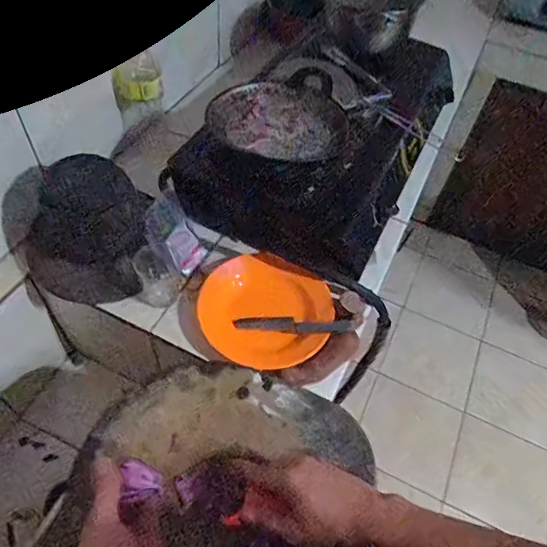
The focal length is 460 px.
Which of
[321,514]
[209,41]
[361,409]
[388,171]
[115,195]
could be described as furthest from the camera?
[361,409]

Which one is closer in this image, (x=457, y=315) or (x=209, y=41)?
(x=209, y=41)

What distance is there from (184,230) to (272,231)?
6.02 inches

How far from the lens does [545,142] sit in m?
1.499

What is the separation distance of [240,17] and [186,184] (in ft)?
1.934

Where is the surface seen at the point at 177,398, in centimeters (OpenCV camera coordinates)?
(-12.5, 16.3, 60.4)

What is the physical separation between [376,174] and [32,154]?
589mm

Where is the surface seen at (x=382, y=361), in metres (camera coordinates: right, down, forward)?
(0.410, 0.330, 1.742)

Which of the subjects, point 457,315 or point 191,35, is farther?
point 457,315

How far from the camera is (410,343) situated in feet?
5.800

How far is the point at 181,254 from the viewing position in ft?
2.582

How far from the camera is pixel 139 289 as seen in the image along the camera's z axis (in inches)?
28.40

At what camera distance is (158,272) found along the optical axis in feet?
2.434

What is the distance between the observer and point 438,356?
1.734 meters

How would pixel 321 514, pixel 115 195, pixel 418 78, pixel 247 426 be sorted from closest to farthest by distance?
pixel 321 514 → pixel 247 426 → pixel 115 195 → pixel 418 78

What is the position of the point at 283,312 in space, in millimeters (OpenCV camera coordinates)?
(16, 63, 746)

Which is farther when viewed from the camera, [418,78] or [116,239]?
[418,78]

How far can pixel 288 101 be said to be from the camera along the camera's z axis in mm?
841

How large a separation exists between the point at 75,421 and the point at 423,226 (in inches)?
52.25

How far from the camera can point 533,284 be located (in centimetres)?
160.9

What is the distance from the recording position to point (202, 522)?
514 mm

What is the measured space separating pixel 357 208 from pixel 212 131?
276 mm

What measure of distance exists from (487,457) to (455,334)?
45.7cm
